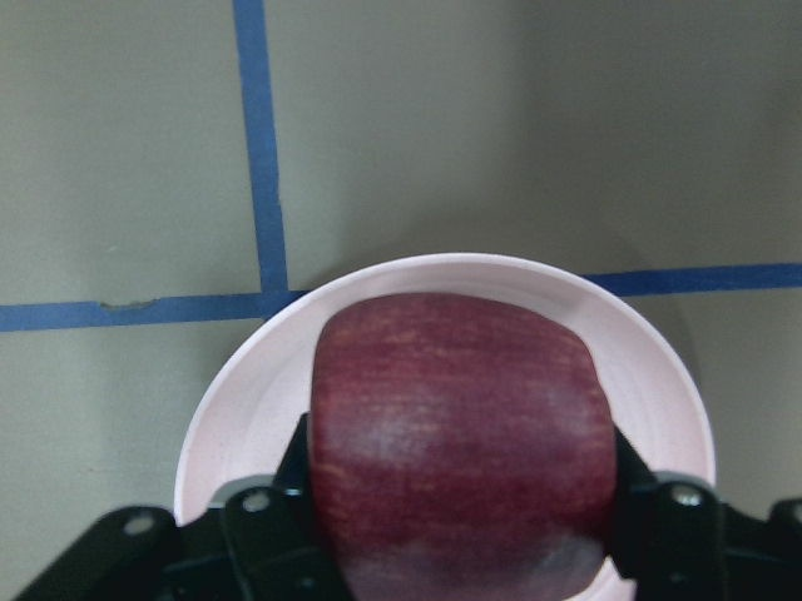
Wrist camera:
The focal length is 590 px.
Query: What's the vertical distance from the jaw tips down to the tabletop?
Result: I'd estimate 2.7 inches.
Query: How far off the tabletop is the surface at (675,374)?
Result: Its height is 1.1 inches.
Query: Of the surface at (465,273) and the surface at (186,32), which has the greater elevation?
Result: It's the surface at (465,273).
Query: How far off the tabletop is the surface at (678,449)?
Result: Its height is 0.8 inches.
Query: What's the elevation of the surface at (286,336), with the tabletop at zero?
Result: It's 0.8 inches up.
